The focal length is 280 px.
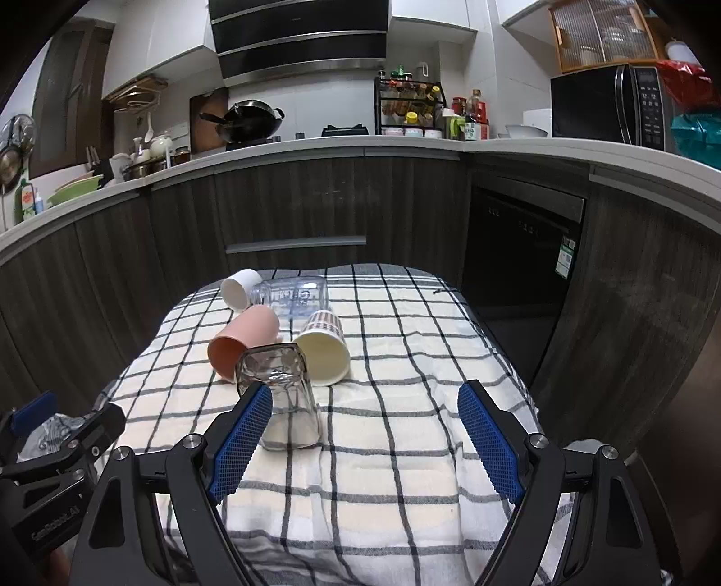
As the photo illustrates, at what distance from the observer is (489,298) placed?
0.897 m

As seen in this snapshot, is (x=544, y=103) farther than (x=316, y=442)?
Yes

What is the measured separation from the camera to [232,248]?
3.472 ft

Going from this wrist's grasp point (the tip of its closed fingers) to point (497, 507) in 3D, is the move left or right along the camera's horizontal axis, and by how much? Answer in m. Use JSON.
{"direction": "right", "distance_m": 0.114}

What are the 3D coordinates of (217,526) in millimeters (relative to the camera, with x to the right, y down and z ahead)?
(-33, 49, 42)

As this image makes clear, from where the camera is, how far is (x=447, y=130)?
102.8cm

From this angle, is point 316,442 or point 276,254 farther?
point 276,254

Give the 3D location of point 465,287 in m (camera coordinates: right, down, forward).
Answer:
(0.420, -0.094, 1.110)

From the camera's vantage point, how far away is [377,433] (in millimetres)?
264

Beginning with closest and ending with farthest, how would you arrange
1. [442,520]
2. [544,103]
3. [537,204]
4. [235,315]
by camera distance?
1. [442,520]
2. [235,315]
3. [537,204]
4. [544,103]

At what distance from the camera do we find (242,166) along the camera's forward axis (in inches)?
34.96

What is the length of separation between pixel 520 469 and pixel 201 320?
533 millimetres

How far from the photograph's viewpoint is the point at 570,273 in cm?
45.9

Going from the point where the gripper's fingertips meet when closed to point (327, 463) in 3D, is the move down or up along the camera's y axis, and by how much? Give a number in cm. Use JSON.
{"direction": "down", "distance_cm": 10.9}

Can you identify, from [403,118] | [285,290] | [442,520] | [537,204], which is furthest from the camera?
[403,118]

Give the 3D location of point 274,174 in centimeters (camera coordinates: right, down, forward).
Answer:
(-34.2, -51.1, 91.9)

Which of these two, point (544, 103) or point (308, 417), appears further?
point (544, 103)

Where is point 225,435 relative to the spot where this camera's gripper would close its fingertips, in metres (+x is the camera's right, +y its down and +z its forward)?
(-0.045, 0.003, -0.056)

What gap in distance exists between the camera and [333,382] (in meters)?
0.326

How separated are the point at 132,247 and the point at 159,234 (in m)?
0.169

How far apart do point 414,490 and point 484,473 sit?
68mm

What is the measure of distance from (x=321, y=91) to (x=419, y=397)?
1.606m

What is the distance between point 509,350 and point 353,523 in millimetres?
743

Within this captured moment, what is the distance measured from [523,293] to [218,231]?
3.737 feet

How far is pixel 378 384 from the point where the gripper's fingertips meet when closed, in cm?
20.6

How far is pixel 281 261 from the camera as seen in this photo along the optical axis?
1.099 meters

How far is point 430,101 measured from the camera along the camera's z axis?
107.7 centimetres
